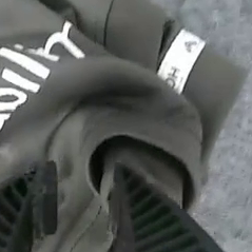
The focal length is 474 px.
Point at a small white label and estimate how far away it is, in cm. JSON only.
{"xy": [181, 57], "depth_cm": 18.0}
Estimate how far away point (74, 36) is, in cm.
15.5
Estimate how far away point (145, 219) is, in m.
0.107
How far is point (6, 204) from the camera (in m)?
0.113
